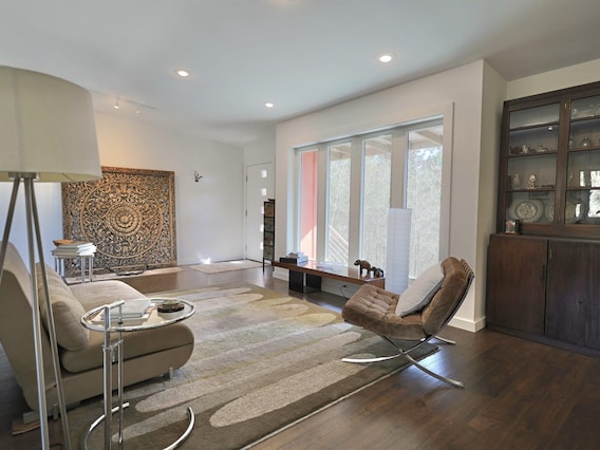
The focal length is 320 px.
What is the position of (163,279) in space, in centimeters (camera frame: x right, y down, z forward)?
(-232, 92, 530)

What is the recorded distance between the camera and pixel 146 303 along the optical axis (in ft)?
5.74

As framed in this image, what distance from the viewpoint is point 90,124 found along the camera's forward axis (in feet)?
3.77

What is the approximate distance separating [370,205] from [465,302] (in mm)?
1675

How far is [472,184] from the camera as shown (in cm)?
323

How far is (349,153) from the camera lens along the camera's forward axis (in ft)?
15.3

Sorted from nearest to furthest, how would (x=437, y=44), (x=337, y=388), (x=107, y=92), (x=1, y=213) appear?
(x=337, y=388)
(x=437, y=44)
(x=1, y=213)
(x=107, y=92)

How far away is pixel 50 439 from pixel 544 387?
3.05 m

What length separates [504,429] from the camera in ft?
5.95

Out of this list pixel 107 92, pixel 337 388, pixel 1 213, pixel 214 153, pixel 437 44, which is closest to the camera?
pixel 337 388

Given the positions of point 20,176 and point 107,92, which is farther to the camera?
point 107,92

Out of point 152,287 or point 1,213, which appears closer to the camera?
point 1,213

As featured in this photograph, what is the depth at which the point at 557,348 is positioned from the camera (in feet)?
9.65

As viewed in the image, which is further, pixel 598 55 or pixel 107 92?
pixel 107 92

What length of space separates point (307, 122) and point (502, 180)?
2.81 metres

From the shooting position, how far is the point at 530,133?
3.34m

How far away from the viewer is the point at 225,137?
269 inches

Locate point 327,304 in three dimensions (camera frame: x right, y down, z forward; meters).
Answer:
(0.35, 1.02, 4.07)

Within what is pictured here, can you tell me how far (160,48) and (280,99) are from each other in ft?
5.58

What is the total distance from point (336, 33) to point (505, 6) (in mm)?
1248

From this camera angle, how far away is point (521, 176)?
340cm

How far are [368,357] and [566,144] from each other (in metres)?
2.69

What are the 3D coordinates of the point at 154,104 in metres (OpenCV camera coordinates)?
(-2.32, -1.92, 4.98)
